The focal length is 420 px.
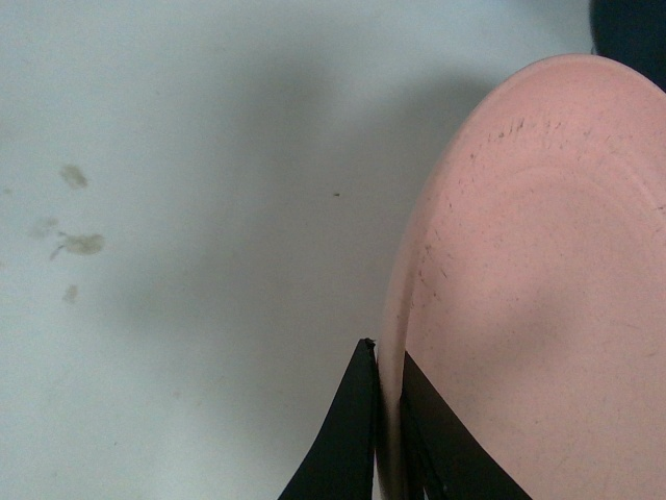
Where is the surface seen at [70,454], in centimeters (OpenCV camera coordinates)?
(-10.9, 8.3, 17.1)

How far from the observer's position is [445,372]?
12.6 cm

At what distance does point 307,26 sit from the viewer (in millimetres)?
238

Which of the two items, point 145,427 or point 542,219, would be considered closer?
point 542,219

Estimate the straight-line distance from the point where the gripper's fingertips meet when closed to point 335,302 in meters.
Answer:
0.107

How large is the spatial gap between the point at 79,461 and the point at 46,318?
0.062m

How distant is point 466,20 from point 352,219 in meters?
0.160

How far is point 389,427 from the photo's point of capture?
0.082 m

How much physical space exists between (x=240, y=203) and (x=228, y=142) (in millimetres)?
34

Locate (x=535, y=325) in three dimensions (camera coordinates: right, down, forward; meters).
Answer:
(0.072, 0.025, 0.147)

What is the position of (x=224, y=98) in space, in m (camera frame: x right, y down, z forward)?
(-0.057, -0.083, 0.218)

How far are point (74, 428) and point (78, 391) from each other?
1.5 centimetres

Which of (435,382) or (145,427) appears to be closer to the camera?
(435,382)

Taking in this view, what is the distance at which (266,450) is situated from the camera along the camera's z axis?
0.188 metres

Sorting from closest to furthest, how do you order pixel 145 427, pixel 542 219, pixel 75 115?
pixel 542 219, pixel 145 427, pixel 75 115

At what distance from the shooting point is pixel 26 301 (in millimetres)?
178

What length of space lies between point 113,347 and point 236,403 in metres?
0.060

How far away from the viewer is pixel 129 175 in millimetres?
199

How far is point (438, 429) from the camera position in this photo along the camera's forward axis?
7.1 centimetres

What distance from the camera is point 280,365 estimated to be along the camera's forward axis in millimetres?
196

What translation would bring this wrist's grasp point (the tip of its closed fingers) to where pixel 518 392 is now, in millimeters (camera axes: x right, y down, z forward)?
(53, 24, 37)

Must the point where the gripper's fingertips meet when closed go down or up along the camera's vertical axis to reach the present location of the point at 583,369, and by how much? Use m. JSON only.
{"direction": "down", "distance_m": 0.021}

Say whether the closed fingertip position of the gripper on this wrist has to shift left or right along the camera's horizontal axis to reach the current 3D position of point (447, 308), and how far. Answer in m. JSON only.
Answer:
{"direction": "right", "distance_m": 0.027}

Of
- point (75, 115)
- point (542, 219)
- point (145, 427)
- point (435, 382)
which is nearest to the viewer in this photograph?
point (435, 382)

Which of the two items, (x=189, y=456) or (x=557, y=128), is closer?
(x=557, y=128)

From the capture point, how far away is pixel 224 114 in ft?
0.708

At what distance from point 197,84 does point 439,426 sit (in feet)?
0.680
